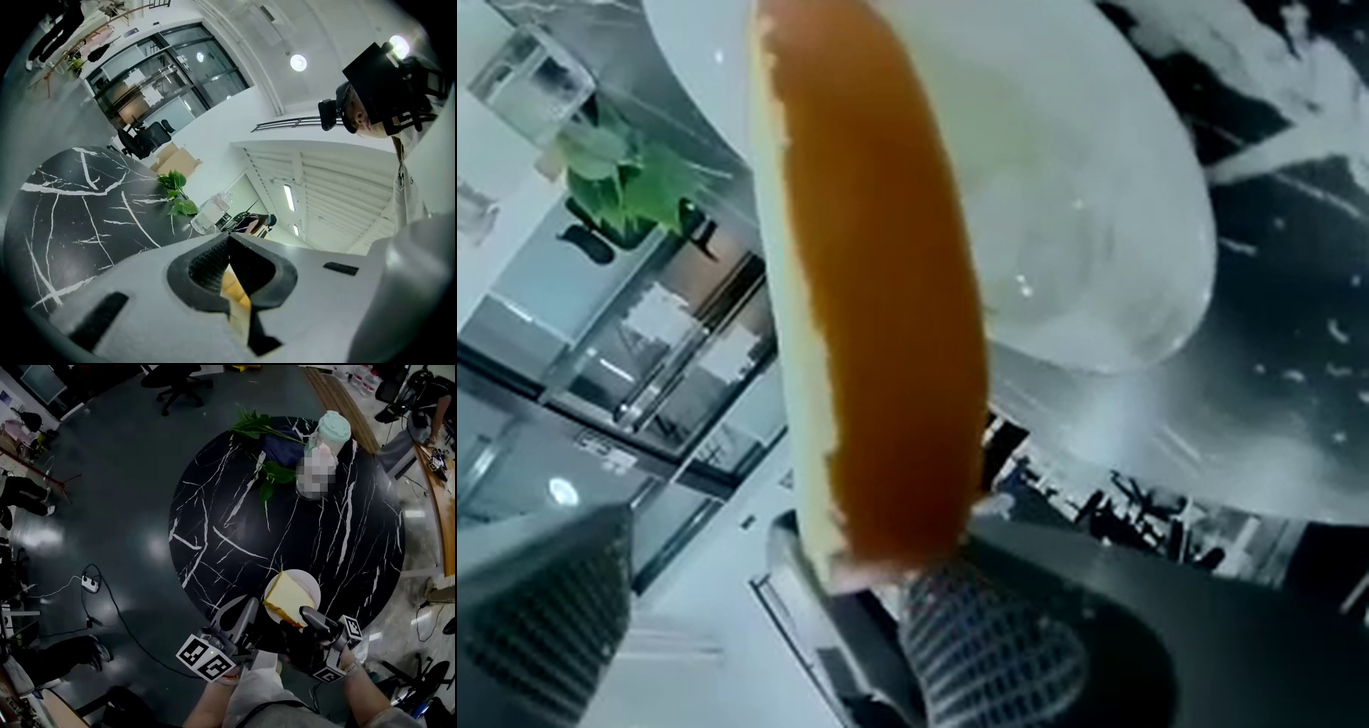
Query: What's the distance to pixel (674, 361) from the camera position?
Result: 3.574m
Query: From where this photo was taken, how far away is pixel (1127, 313)?
Result: 0.100m
Query: Along the viewing direction, how far away is pixel (543, 460)?
Result: 3.115m
Query: which one is more distant pixel (467, 52) or pixel (866, 657)
Result: Pixel (467, 52)
Query: How distant is pixel (1127, 313) from pixel (800, 607)?
Result: 0.157m
Query: Say which is more distant from the camera: pixel (800, 607) or pixel (695, 288).
Result: Pixel (695, 288)
Query: Could you tell me how far apart pixel (674, 361) and pixel (543, 460) really are?
Result: 1.549m
